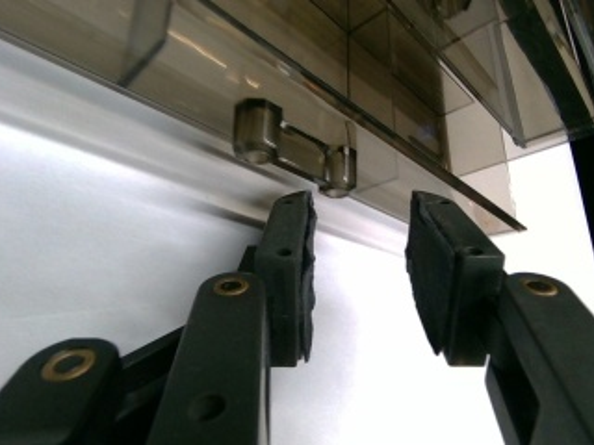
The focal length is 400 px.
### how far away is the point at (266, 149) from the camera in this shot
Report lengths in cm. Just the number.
7.5

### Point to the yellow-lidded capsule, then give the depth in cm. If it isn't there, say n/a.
n/a

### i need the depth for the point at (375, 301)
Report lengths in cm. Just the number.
12.9

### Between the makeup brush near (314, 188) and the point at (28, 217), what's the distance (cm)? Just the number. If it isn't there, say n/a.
n/a

